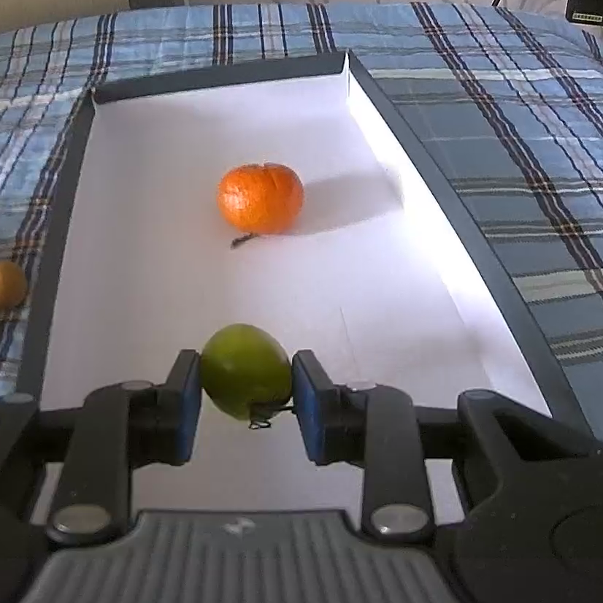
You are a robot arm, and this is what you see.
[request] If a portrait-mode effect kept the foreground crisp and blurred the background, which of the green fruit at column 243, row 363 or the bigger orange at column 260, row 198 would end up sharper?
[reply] the green fruit
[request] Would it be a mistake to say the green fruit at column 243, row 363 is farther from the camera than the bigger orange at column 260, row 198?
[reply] yes
